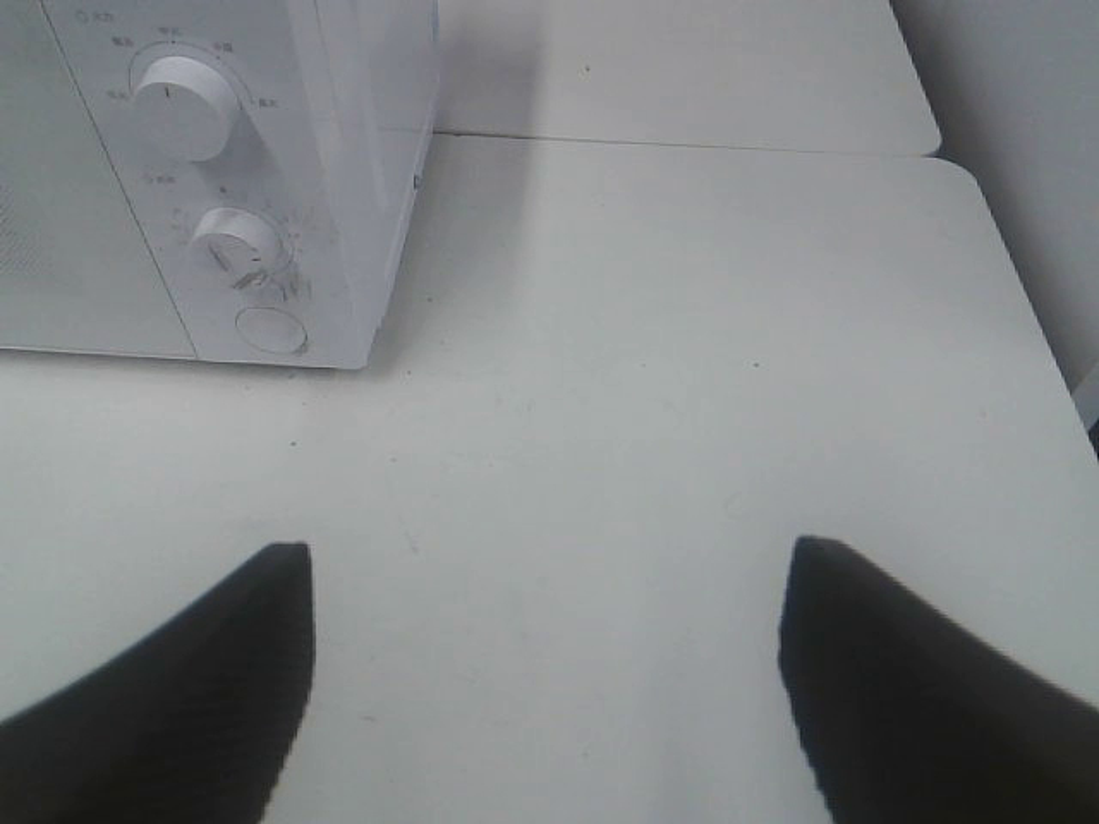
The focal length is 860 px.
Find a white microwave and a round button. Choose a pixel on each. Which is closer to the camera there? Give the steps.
White microwave: at (212, 158), depth ≈ 36.8 cm
Round button: at (189, 107), depth ≈ 33.2 cm
Comparison: 33.2 < 36.8
Closer: round button
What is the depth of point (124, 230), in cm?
40.5
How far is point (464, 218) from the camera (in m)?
0.583
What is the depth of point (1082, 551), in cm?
43.1
